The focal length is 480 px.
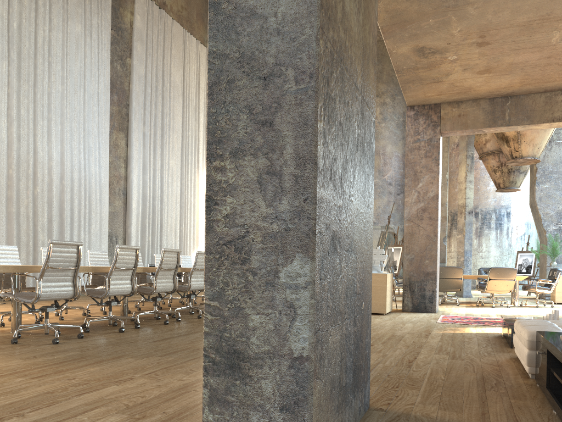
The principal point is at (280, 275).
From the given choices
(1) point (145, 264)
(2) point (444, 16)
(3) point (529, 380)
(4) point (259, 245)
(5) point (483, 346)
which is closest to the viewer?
(4) point (259, 245)

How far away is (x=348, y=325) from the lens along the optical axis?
86.6 inches

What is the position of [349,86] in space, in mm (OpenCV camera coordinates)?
(304, -836, 2127)

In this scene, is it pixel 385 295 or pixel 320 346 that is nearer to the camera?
pixel 320 346

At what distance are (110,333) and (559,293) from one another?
36.3 ft

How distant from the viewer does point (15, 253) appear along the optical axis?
6508 mm

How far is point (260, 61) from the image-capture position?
1.76 metres

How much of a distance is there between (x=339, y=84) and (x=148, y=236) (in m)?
13.2

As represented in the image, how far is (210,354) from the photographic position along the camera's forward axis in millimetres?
1845

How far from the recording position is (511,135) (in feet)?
40.3

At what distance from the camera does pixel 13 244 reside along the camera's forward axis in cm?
1008

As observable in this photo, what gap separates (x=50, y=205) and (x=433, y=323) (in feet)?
28.9

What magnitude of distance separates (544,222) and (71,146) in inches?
510

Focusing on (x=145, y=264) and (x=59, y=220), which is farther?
(x=145, y=264)

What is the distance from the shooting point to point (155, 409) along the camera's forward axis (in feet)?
8.63

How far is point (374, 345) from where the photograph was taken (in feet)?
16.3

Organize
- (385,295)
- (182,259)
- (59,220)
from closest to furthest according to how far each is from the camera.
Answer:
(385,295), (182,259), (59,220)

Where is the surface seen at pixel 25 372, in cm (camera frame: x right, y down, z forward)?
(-184, 69, 348)

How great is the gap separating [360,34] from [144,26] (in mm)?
13919

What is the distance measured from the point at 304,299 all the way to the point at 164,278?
524 centimetres

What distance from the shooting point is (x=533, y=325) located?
385cm

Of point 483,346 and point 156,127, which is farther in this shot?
point 156,127

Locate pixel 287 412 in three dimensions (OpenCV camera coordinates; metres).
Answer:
(0.02, 0.49, 1.73)
